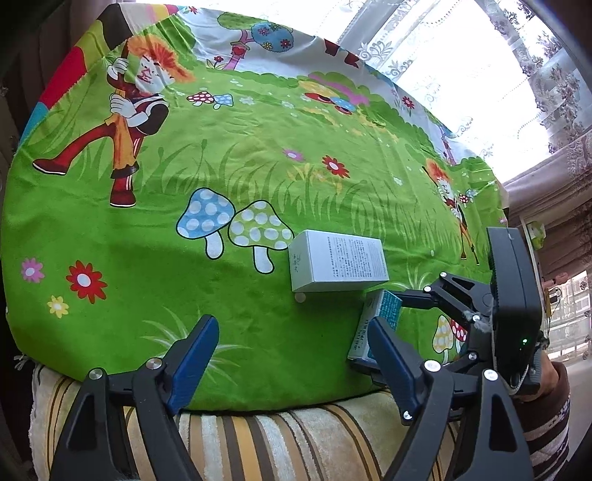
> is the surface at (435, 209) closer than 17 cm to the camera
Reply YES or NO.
NO
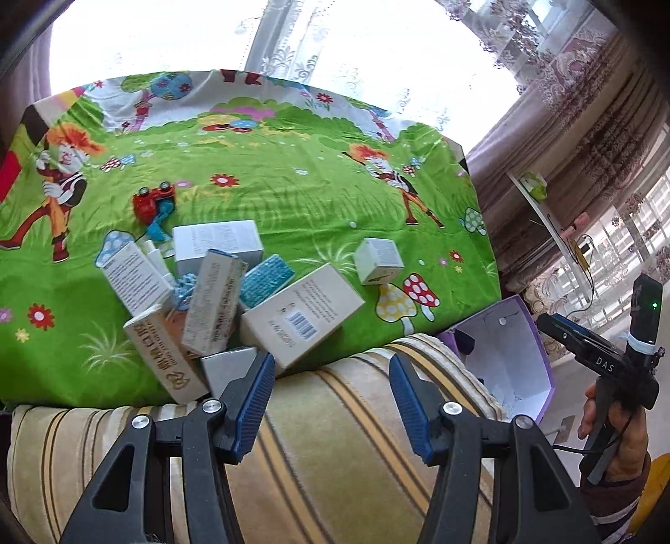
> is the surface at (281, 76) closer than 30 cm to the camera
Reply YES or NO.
NO
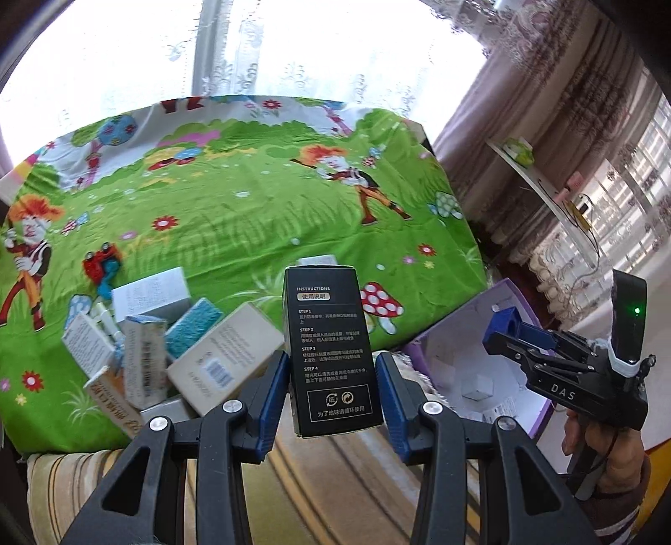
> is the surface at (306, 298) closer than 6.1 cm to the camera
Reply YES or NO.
NO
